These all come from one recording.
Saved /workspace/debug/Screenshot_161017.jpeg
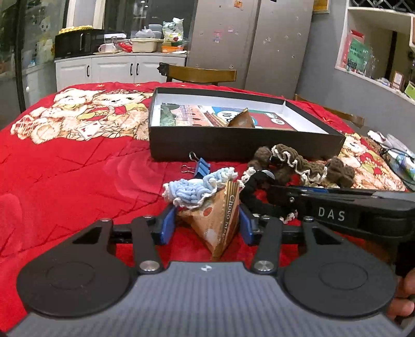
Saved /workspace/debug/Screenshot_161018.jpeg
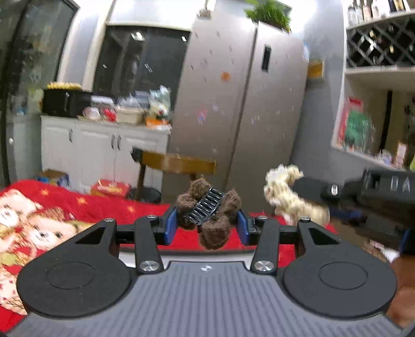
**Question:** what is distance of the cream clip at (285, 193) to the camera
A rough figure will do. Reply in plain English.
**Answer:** The camera is separated from the cream clip at (285, 193) by 0.16 metres.

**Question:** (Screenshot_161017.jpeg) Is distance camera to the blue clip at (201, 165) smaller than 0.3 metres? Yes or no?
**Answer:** Yes.

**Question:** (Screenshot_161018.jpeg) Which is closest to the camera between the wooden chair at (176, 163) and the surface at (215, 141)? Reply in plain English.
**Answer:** In the comparison between the wooden chair at (176, 163) and the surface at (215, 141), the closer to the camera is the wooden chair at (176, 163).

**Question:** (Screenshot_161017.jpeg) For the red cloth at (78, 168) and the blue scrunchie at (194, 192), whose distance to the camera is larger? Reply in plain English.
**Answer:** As for the red cloth at (78, 168) and the blue scrunchie at (194, 192), the farther away is the red cloth.

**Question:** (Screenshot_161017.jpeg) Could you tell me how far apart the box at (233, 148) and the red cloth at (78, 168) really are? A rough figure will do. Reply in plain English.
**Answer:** The segment joining the box at (233, 148) and the red cloth at (78, 168) has a length of 0.19 metres.

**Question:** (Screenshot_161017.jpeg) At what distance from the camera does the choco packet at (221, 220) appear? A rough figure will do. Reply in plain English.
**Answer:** Measured from the camera, the choco packet at (221, 220) is 0.13 metres away.

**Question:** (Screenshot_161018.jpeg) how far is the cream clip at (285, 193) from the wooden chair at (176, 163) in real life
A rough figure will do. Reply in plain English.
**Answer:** Between the wooden chair at (176, 163) and the cream clip at (285, 193), the distance is 0.85 metres.

